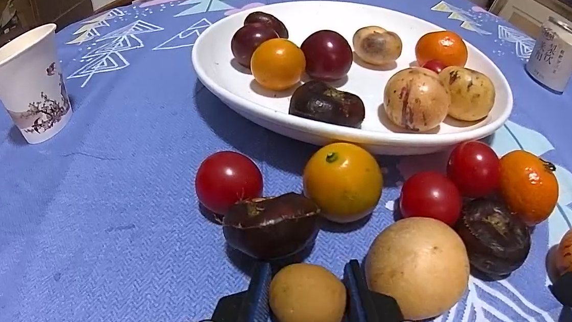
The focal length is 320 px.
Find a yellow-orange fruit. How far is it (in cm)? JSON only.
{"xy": [343, 182], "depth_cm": 13.4}
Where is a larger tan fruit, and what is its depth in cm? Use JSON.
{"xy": [417, 267], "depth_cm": 11.0}
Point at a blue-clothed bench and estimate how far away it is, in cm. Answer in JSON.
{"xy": [55, 239], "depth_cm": 13.5}
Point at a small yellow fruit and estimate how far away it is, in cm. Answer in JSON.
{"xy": [307, 300], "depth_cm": 10.2}
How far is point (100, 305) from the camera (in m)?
0.117
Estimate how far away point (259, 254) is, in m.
0.119
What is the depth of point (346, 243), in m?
0.149
